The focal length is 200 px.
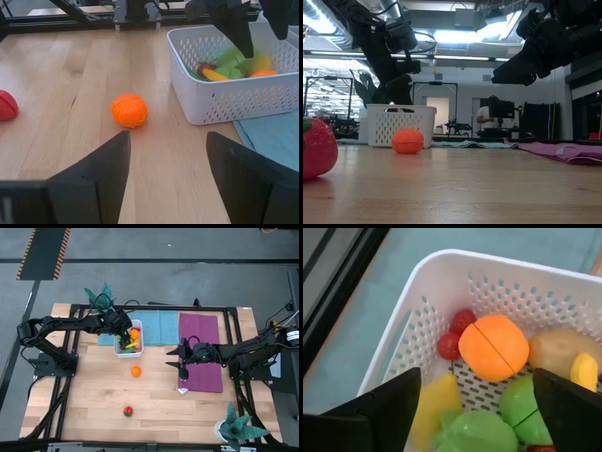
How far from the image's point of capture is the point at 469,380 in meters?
0.185

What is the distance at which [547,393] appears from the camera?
0.088 m

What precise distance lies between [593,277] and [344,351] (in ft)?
0.746

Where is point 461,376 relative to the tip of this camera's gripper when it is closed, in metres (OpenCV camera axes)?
(-0.006, 0.014, 0.078)

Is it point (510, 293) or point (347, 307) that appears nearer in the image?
point (510, 293)

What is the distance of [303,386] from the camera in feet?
0.719

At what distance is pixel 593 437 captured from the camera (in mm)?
62

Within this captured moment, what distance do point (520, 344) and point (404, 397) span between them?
95 millimetres

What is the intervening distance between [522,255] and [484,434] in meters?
0.177

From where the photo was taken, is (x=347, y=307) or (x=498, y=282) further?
(x=347, y=307)

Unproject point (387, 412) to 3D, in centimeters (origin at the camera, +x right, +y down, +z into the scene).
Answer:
(-2.2, 2.4, 6.8)

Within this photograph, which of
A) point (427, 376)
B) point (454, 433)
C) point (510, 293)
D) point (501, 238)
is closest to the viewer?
point (454, 433)

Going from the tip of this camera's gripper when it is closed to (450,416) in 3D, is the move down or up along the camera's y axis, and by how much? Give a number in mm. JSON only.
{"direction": "down", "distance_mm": 31}

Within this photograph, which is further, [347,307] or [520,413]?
[347,307]

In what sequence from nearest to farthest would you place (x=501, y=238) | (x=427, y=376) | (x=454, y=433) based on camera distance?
(x=454, y=433)
(x=427, y=376)
(x=501, y=238)

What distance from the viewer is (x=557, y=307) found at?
137 mm

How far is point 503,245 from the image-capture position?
0.703ft

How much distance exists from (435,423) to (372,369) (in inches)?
2.34

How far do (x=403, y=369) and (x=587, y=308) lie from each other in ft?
0.430

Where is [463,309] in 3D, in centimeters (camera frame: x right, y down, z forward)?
(1.0, -2.8, 18.6)

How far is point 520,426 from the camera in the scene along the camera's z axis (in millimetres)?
132

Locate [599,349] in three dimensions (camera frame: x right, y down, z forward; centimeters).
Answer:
(11.0, 0.7, 14.5)

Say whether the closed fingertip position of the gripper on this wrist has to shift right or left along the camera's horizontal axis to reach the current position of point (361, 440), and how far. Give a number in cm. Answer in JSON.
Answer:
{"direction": "left", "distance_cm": 3.8}

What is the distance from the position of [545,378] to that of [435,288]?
9.7 cm

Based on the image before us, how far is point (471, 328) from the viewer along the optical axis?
0.510ft

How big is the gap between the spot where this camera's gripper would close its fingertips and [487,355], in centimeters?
3.3

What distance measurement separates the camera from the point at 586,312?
0.131m
